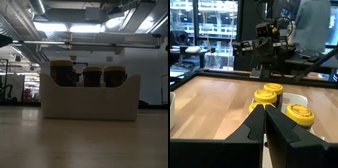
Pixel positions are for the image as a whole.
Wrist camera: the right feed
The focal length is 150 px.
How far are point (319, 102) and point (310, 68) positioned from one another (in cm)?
21.9

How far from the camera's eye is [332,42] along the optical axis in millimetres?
3573

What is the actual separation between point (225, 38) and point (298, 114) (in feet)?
11.259

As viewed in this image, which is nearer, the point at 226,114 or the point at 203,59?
the point at 226,114

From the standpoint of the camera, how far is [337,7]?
11.082ft

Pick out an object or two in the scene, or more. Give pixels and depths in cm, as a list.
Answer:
- yellow-capped jars [265,96]: 31.7 cm

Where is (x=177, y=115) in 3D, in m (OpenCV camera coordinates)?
(-0.220, 0.091, 0.421)

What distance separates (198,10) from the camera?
10.690 feet

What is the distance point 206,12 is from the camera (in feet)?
10.773

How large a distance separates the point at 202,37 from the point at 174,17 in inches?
28.58

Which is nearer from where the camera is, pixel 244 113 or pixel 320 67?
pixel 244 113

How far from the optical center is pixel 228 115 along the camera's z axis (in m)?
0.447

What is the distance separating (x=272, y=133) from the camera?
0.261ft

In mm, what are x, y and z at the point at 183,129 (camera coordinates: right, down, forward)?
(-175, 114, 364)

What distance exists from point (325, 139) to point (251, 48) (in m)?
0.399

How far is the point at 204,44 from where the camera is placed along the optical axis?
3.478 meters

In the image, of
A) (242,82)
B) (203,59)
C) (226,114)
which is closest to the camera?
(226,114)

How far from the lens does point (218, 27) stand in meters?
3.364
